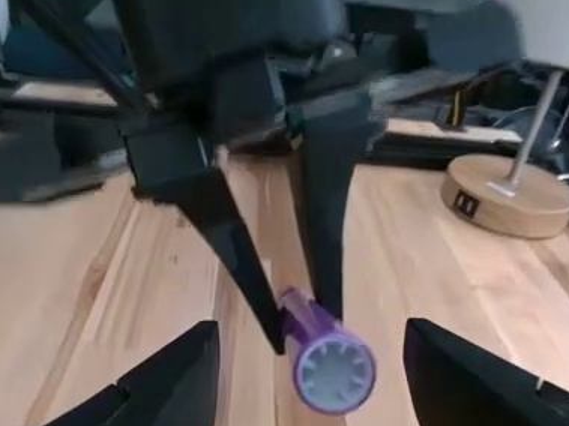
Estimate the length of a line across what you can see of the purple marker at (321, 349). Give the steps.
Physical size ≈ 1.6 cm
Edge pixels: (295, 382), (341, 326)
Size in pixels = √((341 − 295)² + (382 − 326)²) = 72 px
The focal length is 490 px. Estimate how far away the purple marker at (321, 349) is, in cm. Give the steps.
Depth = focal length × physical size / size in pixels = 490 × 1.6 / 72 = 10.9 cm
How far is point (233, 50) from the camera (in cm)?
13.3
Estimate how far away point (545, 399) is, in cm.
6.8
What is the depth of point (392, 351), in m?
0.352
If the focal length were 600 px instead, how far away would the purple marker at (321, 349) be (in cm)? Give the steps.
Depth = focal length × physical size / size in pixels = 600 × 1.6 / 72 = 13.3 cm
